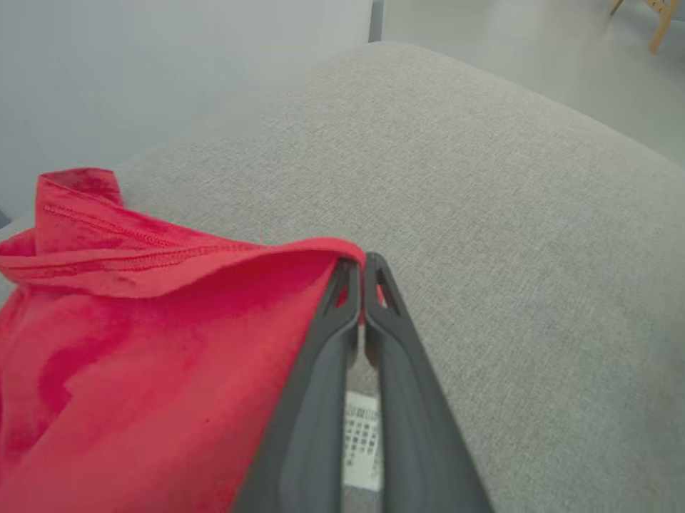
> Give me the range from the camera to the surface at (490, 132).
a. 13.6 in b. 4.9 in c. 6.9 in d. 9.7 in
a
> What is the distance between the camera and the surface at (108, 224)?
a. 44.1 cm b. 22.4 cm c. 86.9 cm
b
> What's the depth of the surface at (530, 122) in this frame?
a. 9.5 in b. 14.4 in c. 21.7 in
b
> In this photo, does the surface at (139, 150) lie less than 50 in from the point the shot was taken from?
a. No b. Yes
b
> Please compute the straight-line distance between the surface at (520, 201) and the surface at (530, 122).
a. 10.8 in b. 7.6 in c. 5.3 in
c
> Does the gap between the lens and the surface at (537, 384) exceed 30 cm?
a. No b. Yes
a
